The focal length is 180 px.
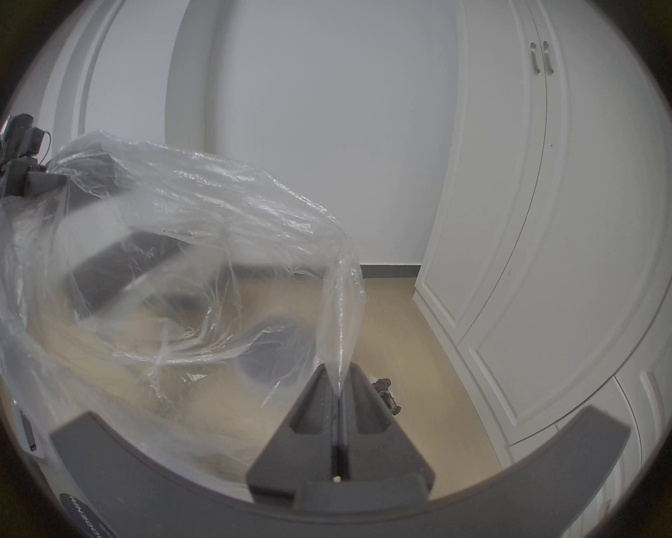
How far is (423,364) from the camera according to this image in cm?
61.0

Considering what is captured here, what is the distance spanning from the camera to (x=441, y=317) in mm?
677

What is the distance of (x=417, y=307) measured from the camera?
0.899 metres

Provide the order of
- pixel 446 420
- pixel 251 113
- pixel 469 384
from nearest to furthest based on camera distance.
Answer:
pixel 446 420, pixel 469 384, pixel 251 113

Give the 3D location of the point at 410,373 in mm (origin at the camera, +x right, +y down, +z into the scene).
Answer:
(272, 379, 576)

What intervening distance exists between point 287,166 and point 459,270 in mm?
835

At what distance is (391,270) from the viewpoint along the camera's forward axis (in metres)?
1.097

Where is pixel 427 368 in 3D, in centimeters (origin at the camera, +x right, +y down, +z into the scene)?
(34.9, 37.6, 59.2)

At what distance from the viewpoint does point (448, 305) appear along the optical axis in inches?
25.43

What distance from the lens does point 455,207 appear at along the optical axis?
0.588m

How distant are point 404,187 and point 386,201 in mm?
120

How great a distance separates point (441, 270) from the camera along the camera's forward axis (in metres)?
0.695

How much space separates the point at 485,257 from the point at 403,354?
464 mm

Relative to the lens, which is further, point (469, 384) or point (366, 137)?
point (366, 137)

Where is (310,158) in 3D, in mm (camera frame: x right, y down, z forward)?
(-111, -497, 726)

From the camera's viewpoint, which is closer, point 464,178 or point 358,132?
point 464,178

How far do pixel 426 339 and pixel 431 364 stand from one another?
5.00 inches

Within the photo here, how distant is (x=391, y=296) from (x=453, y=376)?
20.27 inches

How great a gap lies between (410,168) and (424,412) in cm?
101.6

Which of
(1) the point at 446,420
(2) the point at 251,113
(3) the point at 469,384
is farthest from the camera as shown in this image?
(2) the point at 251,113

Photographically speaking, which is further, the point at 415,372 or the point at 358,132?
the point at 358,132

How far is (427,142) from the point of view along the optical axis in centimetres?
71.0

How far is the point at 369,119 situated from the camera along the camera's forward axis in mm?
649
